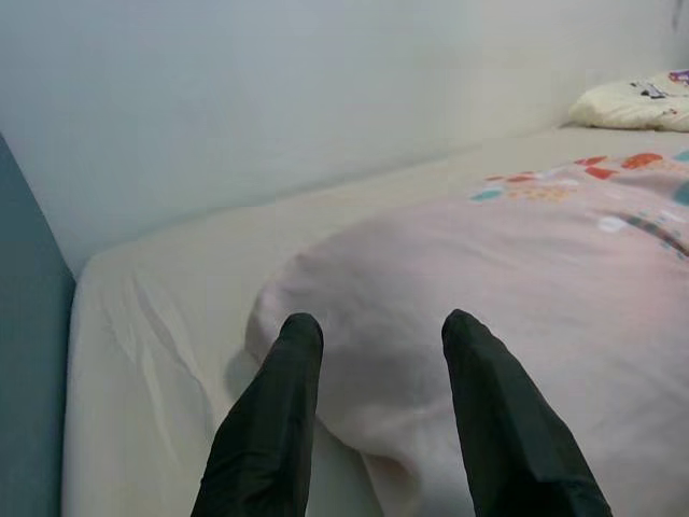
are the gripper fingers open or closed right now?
The gripper fingers are open, with a clear gap between them.

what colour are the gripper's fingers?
The gripper's fingers are black.

What's the camera depth reading for the surface at (552, 266)?
~267 millimeters

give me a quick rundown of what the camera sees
Two dark gripper fingers point at a pale pink patterned cloth spread on a bed with a cream sheet, with a pale wall behind, a blue-grey panel on the left and a cream printed pillow at the upper right.

Compared with the surface at (320, 334), is the white wall at (269, 97) farther from the camera? Reply YES or NO.
YES

